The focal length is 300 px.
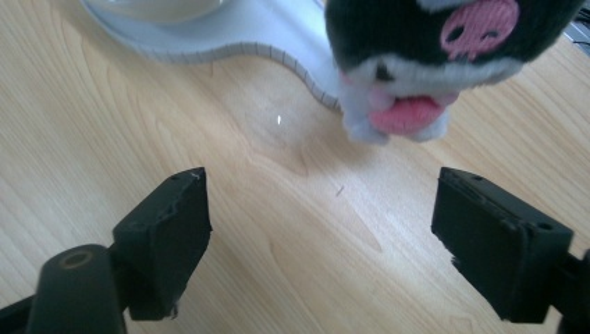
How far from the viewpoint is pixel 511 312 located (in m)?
0.069

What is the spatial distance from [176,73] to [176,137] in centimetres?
4.8

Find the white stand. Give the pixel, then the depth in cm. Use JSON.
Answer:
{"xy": [230, 34], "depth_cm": 21.2}

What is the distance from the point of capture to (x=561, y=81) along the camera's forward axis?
22.6cm

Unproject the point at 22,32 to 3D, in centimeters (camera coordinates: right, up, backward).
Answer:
(-19.8, 9.9, -22.0)

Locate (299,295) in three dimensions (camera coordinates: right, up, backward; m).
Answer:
(0.004, -0.085, -0.201)

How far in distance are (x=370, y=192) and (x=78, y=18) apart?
250 mm

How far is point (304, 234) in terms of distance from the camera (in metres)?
0.206

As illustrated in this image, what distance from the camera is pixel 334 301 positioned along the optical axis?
0.201 metres

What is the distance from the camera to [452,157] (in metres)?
0.216

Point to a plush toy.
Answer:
[433, 57]

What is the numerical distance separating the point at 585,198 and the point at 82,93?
1.208 ft

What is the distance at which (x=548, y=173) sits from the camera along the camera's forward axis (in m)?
0.217

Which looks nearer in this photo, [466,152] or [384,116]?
[384,116]

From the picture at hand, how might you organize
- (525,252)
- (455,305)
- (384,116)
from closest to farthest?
(525,252) → (384,116) → (455,305)

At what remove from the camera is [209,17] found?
0.700 feet

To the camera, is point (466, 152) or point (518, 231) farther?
point (466, 152)

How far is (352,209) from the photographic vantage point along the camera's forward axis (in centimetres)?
21.0

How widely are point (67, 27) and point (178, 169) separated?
0.450ft
